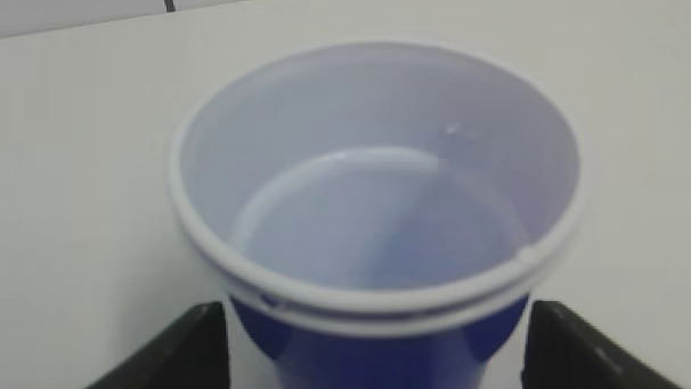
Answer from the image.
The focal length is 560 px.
side offset from the gripper to the cup - right by 7mm
TCP approach offset of the cup - 28mm
Own-frame vertical fingertip shift toward the cup - up
